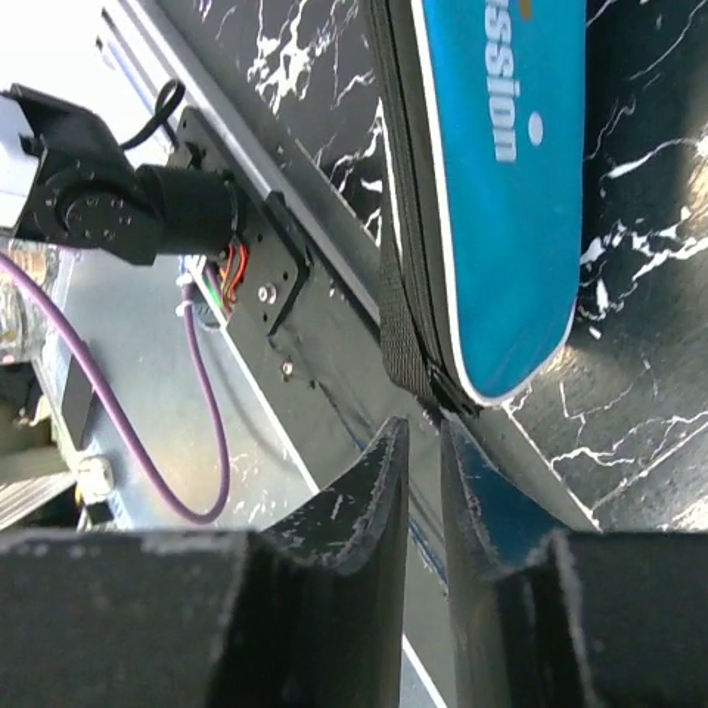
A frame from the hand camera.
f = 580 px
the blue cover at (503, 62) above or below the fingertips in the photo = Above
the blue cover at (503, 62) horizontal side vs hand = Right
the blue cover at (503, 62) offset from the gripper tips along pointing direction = 10.7 cm
